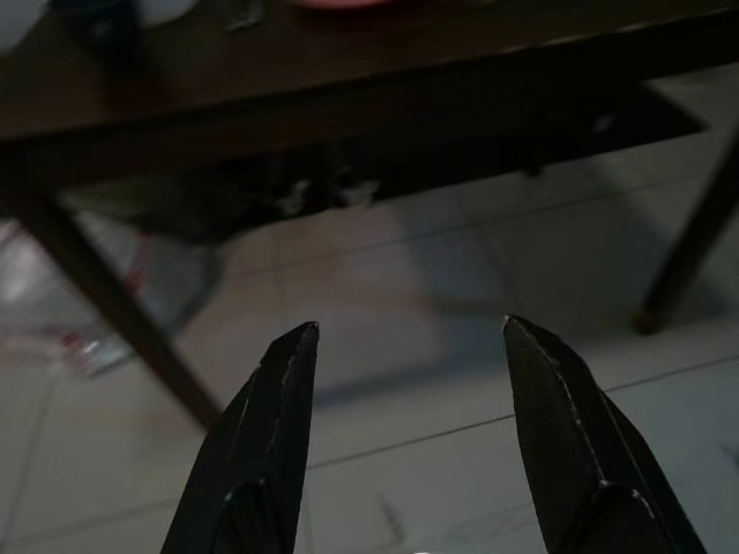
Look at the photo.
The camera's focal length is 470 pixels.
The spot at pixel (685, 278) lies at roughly 94cm from the camera.
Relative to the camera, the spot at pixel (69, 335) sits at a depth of 109cm.
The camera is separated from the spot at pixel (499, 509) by 85cm.
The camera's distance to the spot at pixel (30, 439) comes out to 103cm.
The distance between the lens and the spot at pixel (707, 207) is 84cm.
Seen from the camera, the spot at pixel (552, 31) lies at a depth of 50cm.
